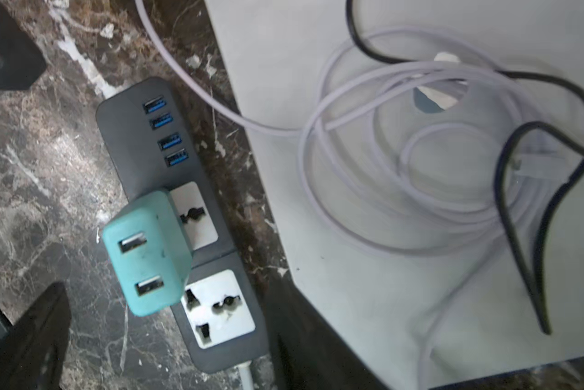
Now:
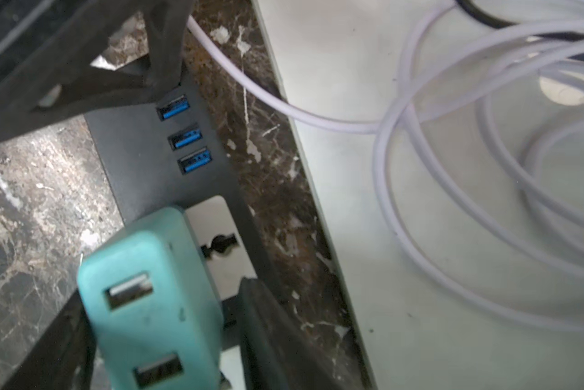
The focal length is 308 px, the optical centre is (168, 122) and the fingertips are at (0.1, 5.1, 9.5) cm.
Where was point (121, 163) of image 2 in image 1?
[124, 160]
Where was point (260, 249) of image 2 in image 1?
[222, 218]
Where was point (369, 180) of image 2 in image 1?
[295, 169]
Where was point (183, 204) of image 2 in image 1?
[168, 187]
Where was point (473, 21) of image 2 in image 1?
[367, 57]
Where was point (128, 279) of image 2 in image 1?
[132, 235]
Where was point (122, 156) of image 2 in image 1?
[125, 155]
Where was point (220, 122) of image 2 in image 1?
[195, 128]
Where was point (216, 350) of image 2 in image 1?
[183, 274]
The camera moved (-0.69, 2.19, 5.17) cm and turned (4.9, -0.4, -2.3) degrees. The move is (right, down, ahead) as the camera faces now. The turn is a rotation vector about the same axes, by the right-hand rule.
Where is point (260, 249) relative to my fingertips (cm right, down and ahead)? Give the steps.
In image 1: (222, 218)
Lens distortion: small
Without the rotation = (222, 218) rotated by (-4.9, 0.4, 2.3) degrees = (221, 250)
Disparity in x = 221 − 260 = -39 px
Pixels from centre = 221 − 168 = 53 px
Depth = (focal length × move right − pixels from centre × move ahead) ÷ disparity = (308 × (-0.69) − 53 × 5.17) ÷ (-39) = (-212.52 − 274.01) ÷ (-39) = -486.53 ÷ (-39) = 12.5 cm
Right of the camera ≈ 3.7 cm
Down from the camera ≈ 4.8 cm
From the fingertips = (right, down, depth) − fingertips = (3.7, 4.8, 12.5) − (0.1, 5.1, 9.5) = (3.6, -0.3, 3.0) cm
Between the fingers? no
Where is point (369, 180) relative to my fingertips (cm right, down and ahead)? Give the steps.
In image 1: (295, 169)
Lens distortion: small
Without the rotation = (295, 169) rotated by (-4.9, 0.4, 2.3) degrees = (297, 202)
Disparity in x = 297 − 369 = -72 px
Pixels from centre = 297 − 168 = 129 px
Depth = (focal length × move right − pixels from centre × move ahead) ÷ disparity = (308 × (-0.69) − 129 × 5.17) ÷ (-72) = (-212.52 − 666.93) ÷ (-72) = -879.45 ÷ (-72) = 12.2 cm
Right of the camera = (x − centre x) × depth ÷ focal length = (369 − 168) × 12.2 ÷ 308 = 8.0 cm
Down from the camera = (y − centre y) × depth ÷ focal length = (180 − 122) × 12.2 ÷ 308 = 2.3 cm
From the fingertips = (right, down, depth) − fingertips = (8.0, 2.3, 12.2) − (0.1, 5.1, 9.5) = (7.9, -2.8, 2.7) cm
Between the fingers? no
